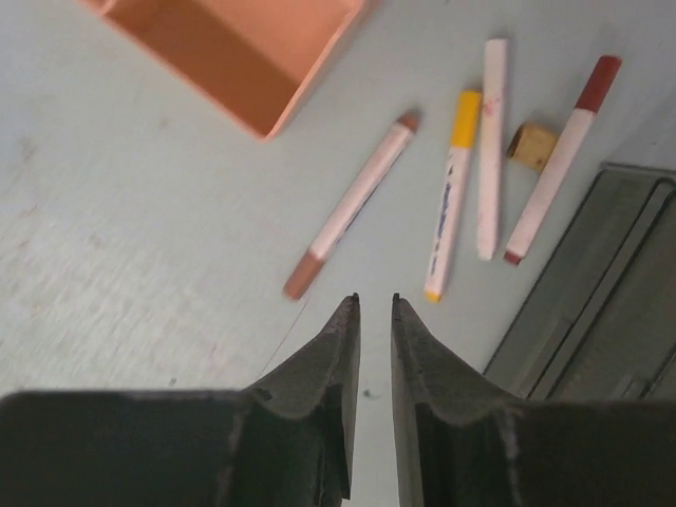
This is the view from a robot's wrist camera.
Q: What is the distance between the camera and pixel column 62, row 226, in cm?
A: 26.1 cm
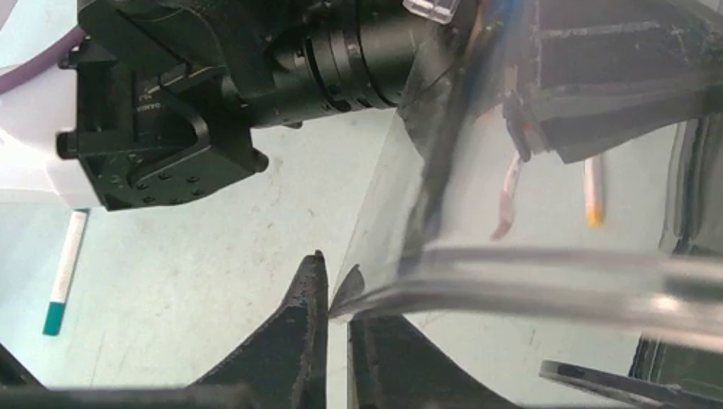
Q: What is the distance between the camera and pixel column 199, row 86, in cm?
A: 26.6 cm
